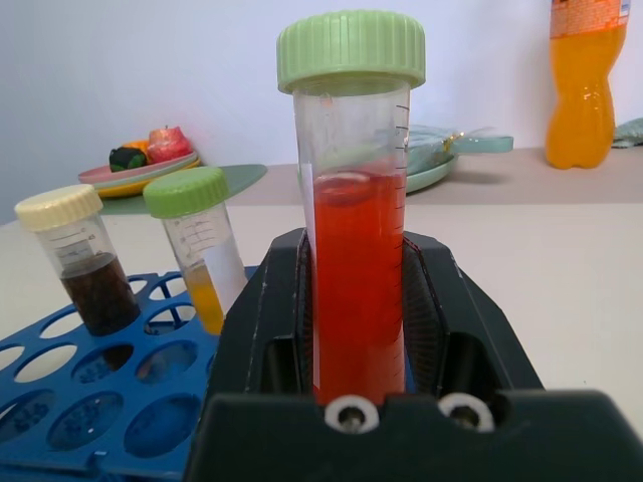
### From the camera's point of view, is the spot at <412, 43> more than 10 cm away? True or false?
false

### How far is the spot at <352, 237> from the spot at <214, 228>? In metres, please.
Close to 0.092 m.

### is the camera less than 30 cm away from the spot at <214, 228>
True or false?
true

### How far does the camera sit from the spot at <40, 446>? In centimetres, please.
Looks like 13.5 cm.

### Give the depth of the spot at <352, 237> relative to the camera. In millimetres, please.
It's about 87 mm away.

